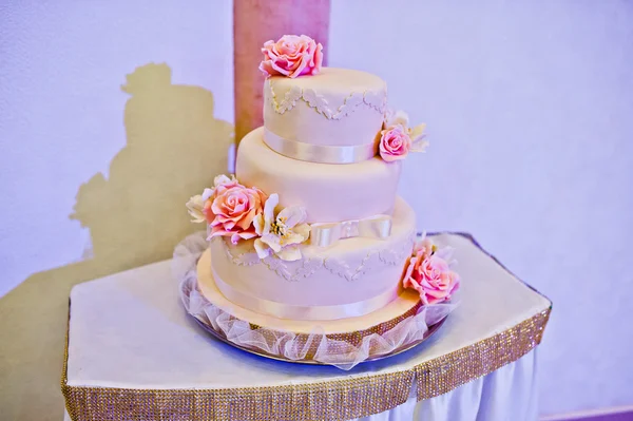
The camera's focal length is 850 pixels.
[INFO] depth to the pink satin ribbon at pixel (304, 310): 105.8 centimeters
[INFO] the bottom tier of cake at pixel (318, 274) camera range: 103.5 centimeters
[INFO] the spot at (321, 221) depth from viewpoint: 104.0 centimeters
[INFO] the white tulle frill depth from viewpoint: 103.0 centimeters
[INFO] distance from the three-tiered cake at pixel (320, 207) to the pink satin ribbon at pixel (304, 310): 13.3 centimeters
